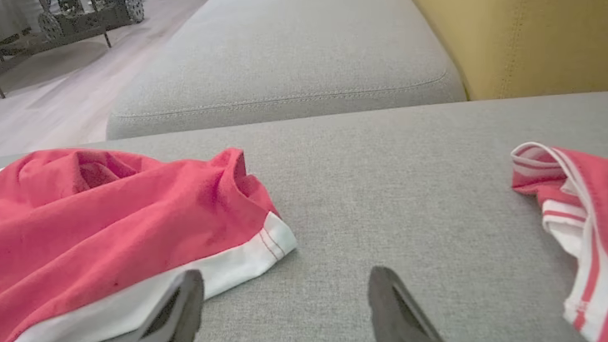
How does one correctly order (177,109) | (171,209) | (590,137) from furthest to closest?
1. (177,109)
2. (590,137)
3. (171,209)

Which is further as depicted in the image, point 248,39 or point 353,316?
point 248,39

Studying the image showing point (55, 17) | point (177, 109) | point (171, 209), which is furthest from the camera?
point (55, 17)

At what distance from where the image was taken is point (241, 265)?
0.810 ft

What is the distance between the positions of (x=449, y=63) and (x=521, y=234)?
1.419 ft

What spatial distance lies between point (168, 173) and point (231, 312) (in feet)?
0.335

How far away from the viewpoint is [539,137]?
0.338m

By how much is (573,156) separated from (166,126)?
1.710ft

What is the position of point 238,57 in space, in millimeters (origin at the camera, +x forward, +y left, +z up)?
(674, 104, 180)

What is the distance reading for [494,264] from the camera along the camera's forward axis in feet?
0.766

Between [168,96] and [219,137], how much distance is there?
10.20 inches

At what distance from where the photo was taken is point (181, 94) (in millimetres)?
629

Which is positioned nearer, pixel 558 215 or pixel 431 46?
pixel 558 215

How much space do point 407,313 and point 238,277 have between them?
0.171 m

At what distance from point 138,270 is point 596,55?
21.34 inches

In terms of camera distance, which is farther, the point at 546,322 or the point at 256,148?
the point at 256,148

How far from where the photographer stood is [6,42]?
2.517 metres

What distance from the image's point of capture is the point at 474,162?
12.51 inches

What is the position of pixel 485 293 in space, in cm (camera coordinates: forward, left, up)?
(21.9, -9.6, -6.5)

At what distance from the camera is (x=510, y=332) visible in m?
0.199

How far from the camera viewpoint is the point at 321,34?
0.705 metres

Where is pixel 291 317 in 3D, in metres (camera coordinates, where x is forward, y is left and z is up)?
(0.218, 0.006, -0.079)

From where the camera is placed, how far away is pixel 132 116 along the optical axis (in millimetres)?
633
